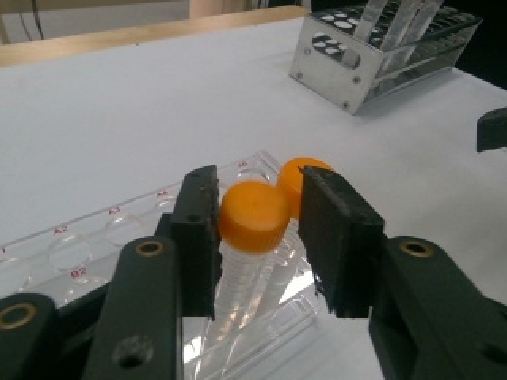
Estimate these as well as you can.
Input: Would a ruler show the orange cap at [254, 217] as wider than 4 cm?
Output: no
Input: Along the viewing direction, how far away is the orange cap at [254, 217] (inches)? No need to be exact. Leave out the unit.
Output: 4
